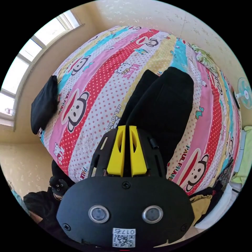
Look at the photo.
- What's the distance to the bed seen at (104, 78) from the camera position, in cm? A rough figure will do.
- 30 cm
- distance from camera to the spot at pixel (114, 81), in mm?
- 287 mm
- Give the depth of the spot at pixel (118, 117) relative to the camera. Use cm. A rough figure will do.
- 27 cm
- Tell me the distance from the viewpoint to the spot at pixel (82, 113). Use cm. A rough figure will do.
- 29 cm
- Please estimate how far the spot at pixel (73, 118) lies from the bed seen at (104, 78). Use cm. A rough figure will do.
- 25 cm
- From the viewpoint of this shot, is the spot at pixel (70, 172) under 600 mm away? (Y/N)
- Y
